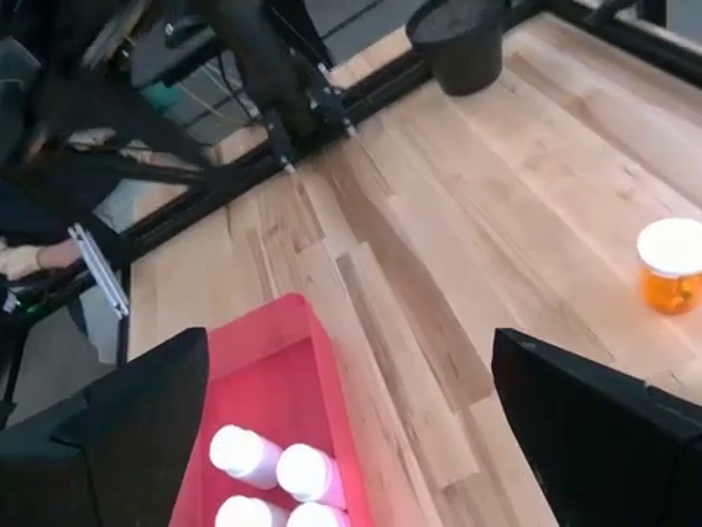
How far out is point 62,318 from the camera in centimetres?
239.5

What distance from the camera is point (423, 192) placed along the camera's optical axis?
1.891 ft

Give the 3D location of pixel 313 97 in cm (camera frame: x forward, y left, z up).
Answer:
(70.6, 5.7, 24.8)

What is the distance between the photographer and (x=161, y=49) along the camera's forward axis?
113.7 centimetres

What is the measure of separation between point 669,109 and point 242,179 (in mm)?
537

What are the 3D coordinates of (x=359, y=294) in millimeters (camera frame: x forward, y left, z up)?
(526, -7, -35)

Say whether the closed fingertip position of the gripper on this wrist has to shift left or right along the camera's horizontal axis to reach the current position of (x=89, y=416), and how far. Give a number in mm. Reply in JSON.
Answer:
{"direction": "left", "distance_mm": 37}

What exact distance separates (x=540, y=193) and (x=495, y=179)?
0.182 feet

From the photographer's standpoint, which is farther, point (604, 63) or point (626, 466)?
point (604, 63)

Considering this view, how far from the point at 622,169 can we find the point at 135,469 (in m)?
0.522

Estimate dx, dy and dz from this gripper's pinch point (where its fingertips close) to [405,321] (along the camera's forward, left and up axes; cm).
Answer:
(37.3, -5.2, -3.9)

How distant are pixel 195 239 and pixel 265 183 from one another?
139 millimetres

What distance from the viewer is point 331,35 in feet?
8.859

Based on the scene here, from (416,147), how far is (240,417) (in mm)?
398

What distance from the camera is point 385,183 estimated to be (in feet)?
2.009

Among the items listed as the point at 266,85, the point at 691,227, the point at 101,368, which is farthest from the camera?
the point at 101,368

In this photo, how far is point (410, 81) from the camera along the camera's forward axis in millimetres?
702

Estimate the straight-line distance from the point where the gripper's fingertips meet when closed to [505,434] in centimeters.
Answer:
32.1

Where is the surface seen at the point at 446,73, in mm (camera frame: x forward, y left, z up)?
(620, -121, 243)

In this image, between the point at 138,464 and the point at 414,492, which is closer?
the point at 138,464

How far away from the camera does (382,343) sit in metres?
0.478

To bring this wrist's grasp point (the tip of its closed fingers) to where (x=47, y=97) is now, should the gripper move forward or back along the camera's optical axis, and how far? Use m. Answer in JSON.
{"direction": "forward", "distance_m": 0.104}

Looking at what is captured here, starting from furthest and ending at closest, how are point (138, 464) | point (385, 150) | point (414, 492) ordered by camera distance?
point (385, 150)
point (414, 492)
point (138, 464)

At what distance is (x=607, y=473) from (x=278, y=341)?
0.457 meters

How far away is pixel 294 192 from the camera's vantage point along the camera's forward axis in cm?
68.4

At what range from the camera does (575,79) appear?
57.7 cm

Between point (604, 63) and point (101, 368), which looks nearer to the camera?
point (604, 63)
